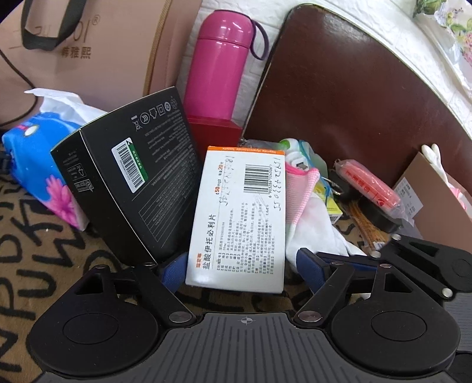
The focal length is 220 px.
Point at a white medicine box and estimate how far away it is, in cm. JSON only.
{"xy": [239, 218], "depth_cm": 15.7}
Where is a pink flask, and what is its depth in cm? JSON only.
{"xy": [220, 65], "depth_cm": 20.7}
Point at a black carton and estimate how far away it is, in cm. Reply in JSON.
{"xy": [133, 183], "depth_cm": 11.2}
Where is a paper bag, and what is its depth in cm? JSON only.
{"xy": [88, 53], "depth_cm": 14.2}
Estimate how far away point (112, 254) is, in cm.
14.1
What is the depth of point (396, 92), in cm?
25.8
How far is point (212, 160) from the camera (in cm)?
17.4
